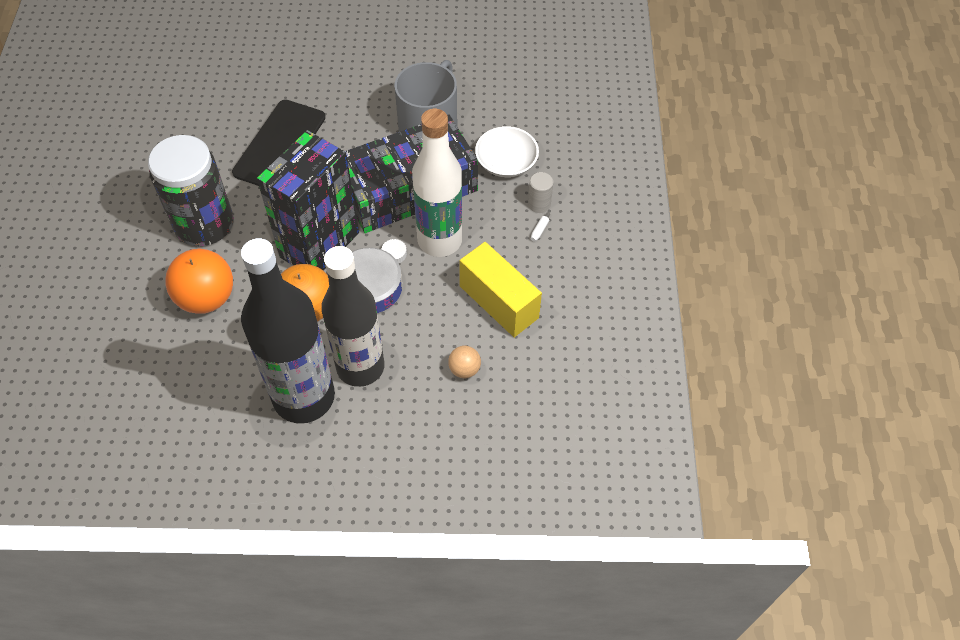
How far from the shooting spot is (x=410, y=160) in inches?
50.64

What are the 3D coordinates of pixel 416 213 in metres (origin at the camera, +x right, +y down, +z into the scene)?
(-0.080, -0.135, 1.237)

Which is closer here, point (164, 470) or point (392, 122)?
point (164, 470)

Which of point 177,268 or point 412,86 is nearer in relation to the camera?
point 177,268

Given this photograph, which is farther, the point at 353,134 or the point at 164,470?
the point at 353,134

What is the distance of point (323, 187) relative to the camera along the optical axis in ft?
3.817

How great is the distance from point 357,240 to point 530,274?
23.5cm

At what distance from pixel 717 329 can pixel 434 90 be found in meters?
1.100

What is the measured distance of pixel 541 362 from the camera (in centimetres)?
120.7

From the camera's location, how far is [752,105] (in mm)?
2599

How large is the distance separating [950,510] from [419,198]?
143.8 centimetres

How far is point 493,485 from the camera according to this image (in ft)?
3.684

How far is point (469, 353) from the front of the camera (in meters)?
1.168

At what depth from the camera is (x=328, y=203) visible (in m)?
1.194

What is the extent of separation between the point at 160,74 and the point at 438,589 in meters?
0.958

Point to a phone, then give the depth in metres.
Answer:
(276, 138), 1.380 metres

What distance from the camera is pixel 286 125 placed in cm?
139.3

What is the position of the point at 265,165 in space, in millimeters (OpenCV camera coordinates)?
(-298, -214, 1354)

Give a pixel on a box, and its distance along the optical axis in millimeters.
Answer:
[309,200], 1151 millimeters
